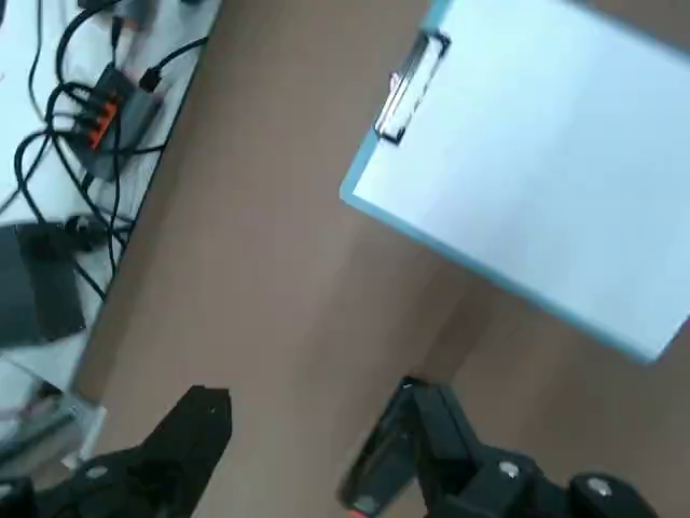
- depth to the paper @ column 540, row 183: 34.7 cm.
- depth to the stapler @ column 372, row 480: 33.5 cm.
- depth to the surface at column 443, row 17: 34.1 cm.
